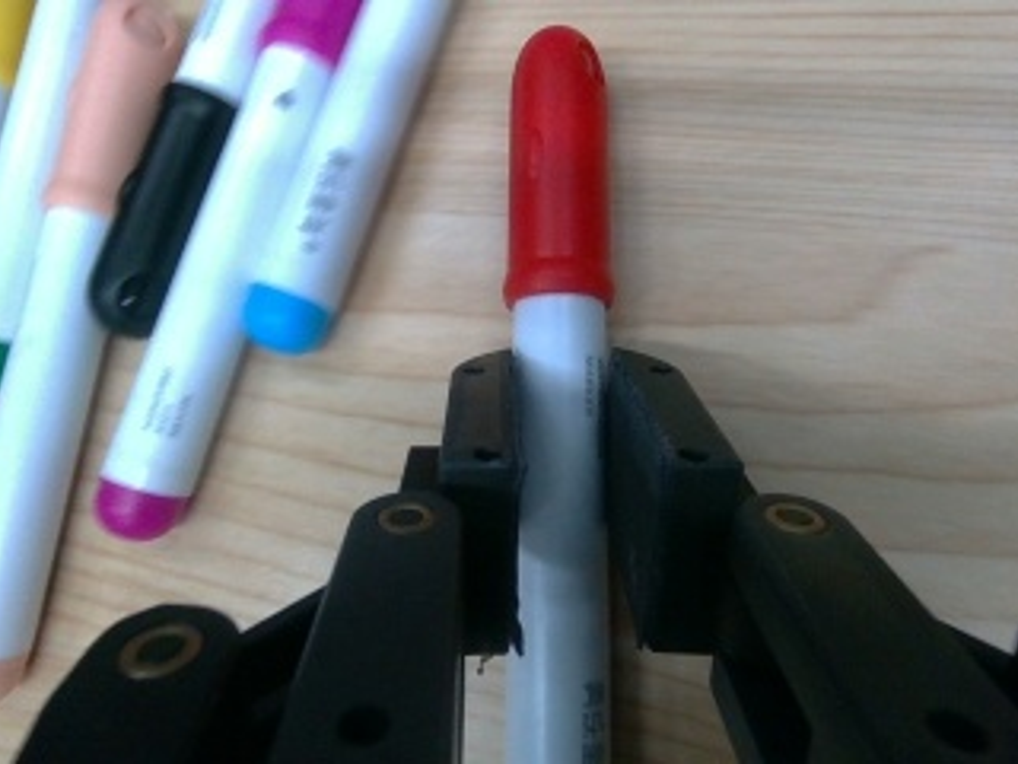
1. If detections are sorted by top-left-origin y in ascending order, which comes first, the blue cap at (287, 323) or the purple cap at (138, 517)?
the blue cap
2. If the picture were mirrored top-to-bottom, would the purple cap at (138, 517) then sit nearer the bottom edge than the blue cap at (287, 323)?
no
